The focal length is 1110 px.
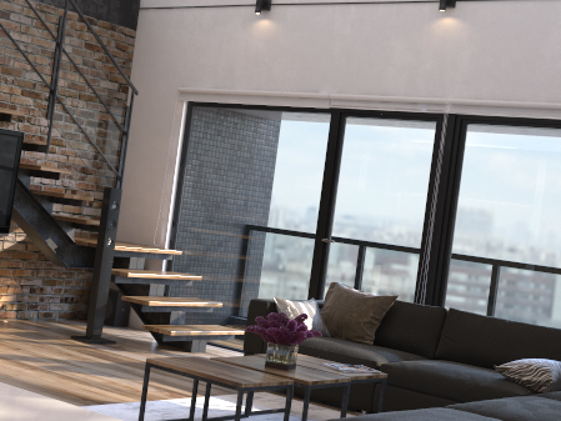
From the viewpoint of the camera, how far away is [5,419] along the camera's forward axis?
2163 millimetres

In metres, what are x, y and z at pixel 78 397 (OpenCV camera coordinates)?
(-1.14, 1.05, 6.21)

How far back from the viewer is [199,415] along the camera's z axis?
6.15 m

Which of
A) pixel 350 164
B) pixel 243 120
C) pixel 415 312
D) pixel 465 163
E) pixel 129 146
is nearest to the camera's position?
pixel 415 312

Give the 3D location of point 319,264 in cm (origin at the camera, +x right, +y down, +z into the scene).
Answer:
(30, 42, 870)

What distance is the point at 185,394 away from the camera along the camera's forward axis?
679 cm

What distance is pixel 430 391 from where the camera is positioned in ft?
21.6

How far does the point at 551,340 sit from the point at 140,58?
15.7 feet

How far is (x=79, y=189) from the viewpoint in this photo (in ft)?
31.8

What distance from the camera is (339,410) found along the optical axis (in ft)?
22.8

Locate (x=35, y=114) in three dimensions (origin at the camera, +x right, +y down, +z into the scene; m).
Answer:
(-2.06, -0.81, 9.23)

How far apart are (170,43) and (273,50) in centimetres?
116

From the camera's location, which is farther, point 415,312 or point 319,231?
point 319,231

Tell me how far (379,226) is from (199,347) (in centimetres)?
172

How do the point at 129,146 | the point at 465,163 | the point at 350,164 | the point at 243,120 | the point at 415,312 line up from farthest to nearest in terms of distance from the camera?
the point at 129,146 → the point at 243,120 → the point at 350,164 → the point at 465,163 → the point at 415,312

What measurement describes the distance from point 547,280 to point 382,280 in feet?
4.28

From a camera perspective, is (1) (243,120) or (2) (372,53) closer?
(2) (372,53)

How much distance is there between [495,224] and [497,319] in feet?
2.90

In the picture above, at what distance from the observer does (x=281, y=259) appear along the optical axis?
8944 mm

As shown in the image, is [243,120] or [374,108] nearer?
[374,108]

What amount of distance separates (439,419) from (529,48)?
12.1 ft

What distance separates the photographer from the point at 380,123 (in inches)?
335

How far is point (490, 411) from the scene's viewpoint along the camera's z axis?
538 cm
